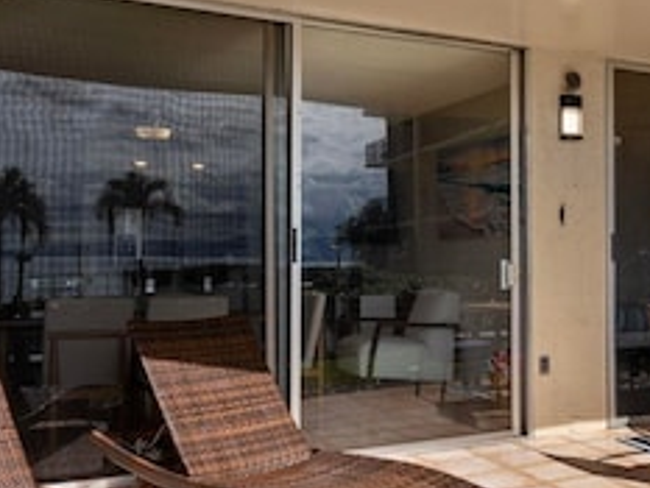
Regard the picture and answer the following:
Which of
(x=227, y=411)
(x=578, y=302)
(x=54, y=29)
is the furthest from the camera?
(x=578, y=302)

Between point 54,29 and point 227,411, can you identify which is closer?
point 227,411

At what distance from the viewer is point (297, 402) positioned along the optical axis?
528cm

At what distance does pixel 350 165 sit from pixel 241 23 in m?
1.02

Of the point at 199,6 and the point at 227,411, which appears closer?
the point at 227,411

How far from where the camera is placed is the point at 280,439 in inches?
165

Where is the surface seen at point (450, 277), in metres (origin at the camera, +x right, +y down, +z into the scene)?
(0.84, 0.22, 5.71)

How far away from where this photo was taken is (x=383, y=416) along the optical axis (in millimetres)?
5536

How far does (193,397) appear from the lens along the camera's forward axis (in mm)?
4205

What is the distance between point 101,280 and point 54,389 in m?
0.62

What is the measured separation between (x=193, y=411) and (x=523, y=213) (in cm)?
270

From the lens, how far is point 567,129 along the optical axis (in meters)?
5.82

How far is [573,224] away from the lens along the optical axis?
5.89m

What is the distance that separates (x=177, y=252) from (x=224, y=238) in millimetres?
266

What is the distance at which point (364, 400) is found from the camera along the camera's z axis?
18.0ft

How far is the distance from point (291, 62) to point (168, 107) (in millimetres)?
750

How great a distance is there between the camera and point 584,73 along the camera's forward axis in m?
5.96

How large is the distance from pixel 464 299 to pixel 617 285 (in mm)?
1251

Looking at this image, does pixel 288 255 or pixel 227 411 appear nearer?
pixel 227 411

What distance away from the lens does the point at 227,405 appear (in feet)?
13.9

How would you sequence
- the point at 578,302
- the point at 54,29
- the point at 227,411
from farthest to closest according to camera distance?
1. the point at 578,302
2. the point at 54,29
3. the point at 227,411

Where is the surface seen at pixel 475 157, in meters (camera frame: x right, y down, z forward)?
(1.03, -0.58, 5.81)

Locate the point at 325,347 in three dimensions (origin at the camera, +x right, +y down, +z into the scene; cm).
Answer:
(3, 62, 535)
